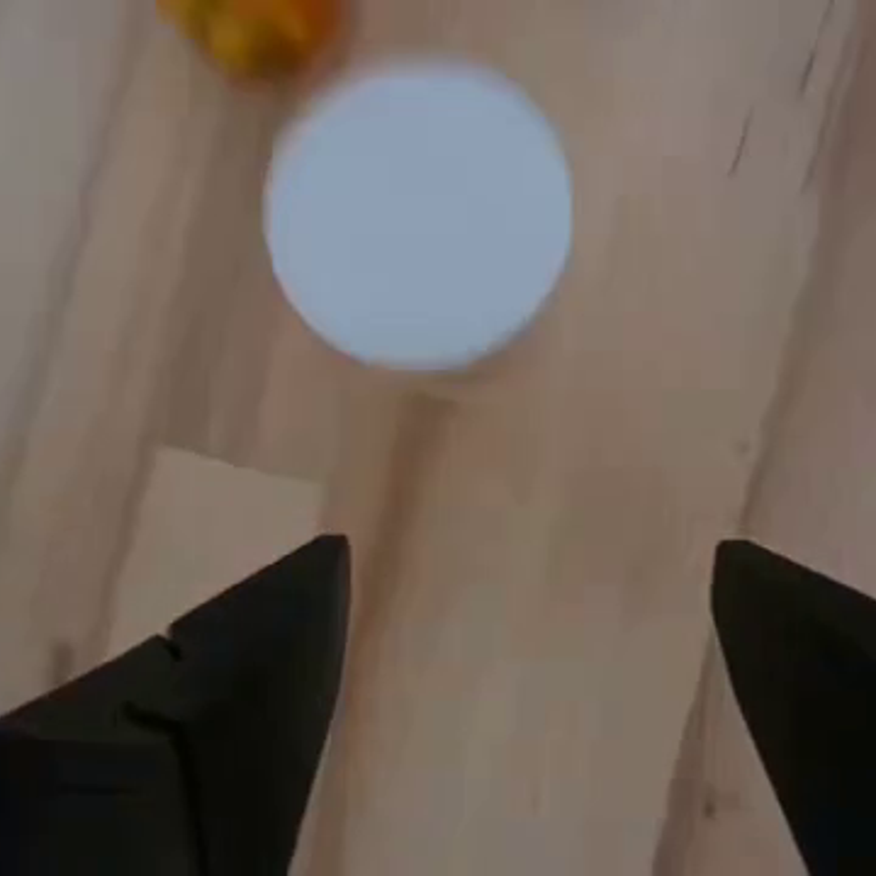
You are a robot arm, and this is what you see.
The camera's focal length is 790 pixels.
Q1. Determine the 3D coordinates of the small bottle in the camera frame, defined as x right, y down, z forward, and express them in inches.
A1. -1.8, -3.5, 6.7

